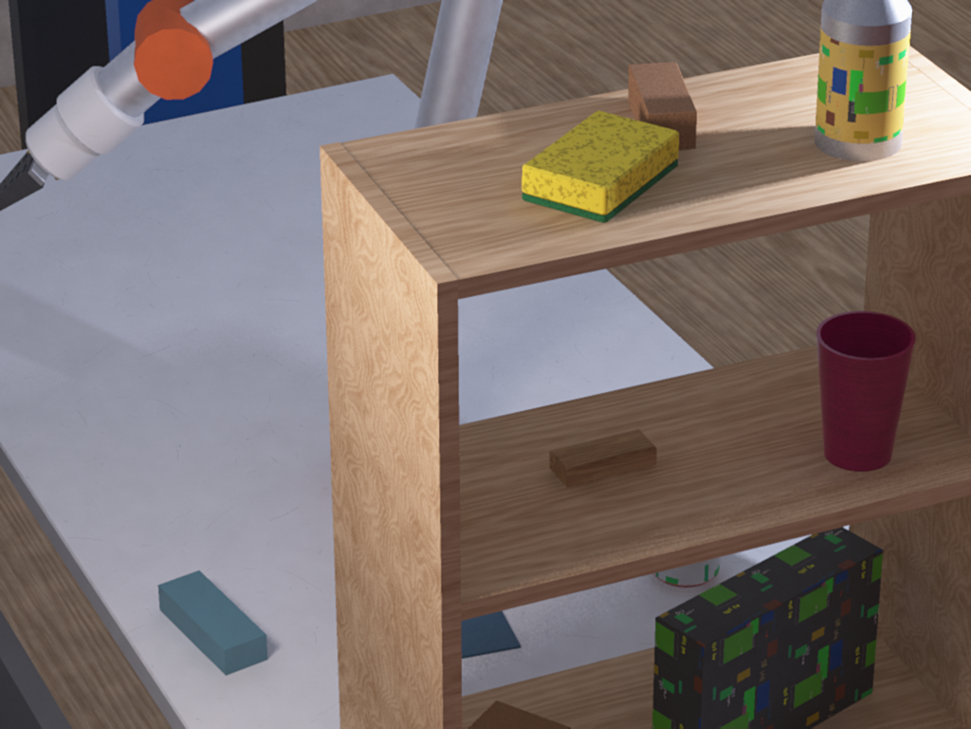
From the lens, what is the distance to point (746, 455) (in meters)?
2.487

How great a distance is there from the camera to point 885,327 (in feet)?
8.079

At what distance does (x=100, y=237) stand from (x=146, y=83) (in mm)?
756

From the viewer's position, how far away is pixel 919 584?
265.2 cm

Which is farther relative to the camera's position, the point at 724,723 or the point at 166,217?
the point at 166,217

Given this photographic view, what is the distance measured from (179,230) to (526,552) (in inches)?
47.54

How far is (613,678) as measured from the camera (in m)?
2.694

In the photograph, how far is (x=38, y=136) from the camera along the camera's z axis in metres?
2.768

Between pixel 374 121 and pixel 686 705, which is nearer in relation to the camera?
pixel 686 705

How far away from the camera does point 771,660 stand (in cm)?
254.6

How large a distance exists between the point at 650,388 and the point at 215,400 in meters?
0.703

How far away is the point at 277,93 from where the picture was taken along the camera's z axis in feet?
18.257

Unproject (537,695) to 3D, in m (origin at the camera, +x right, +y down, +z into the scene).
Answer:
(0.046, 0.292, 2.673)

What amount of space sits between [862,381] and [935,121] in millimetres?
213

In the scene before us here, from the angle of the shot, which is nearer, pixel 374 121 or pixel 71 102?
pixel 71 102

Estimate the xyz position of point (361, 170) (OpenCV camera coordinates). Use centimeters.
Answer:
(-9.5, -14.8, 231.4)

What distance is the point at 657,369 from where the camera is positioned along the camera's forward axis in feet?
10.477
